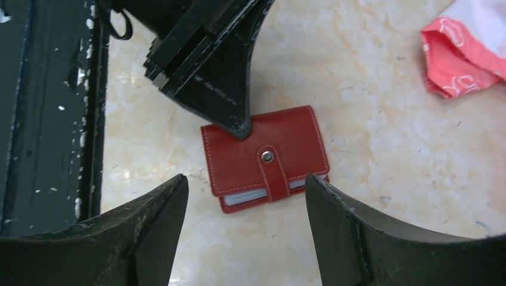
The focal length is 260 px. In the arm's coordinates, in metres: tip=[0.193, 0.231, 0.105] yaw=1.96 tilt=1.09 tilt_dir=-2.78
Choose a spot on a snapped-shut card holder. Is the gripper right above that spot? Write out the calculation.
Snapped-shut card holder: pixel (259, 167)
Where the gripper would land: (242, 188)
Offset right in the image ≈ 0.015 m
Offset up in the image ≈ 0.018 m
Image right, in the arm's axes = (cos(yaw), sin(yaw)) = (cos(1.96), sin(1.96)) = (-0.379, 0.925)
Image up, in the arm's axes = (-sin(yaw), cos(yaw)) = (-0.925, -0.379)
Move = offset right × image right + offset up × image up = 0.015 × (-0.379, 0.925) + 0.018 × (-0.925, -0.379) = (-0.022, 0.007) m
Target = tip + move = (0.193, 0.231) + (-0.022, 0.007) = (0.171, 0.238) m
Distance to move = √((-0.022)² + 0.007²) = 0.023 m
Lined up (within 0.02 m)? 0.023 ≥ 0.02, so no
